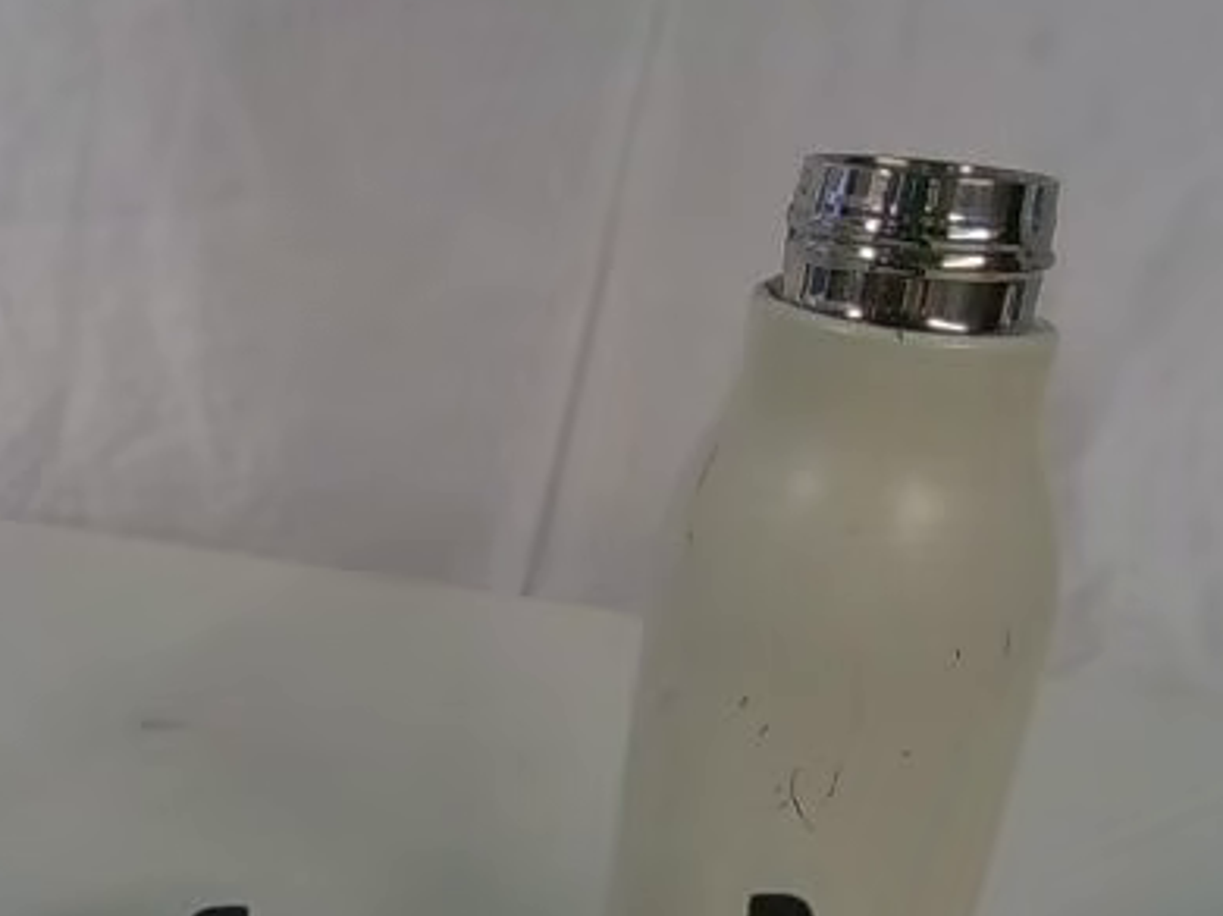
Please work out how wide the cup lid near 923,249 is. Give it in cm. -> Approximately 2.4cm.
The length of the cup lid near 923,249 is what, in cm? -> I'd guess 3.8cm.
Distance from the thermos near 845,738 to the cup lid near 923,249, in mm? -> It's about 75mm.
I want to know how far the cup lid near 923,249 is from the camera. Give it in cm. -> The cup lid near 923,249 sits about 17.5cm away.
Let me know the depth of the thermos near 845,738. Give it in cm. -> The camera is 19.4cm from the thermos near 845,738.
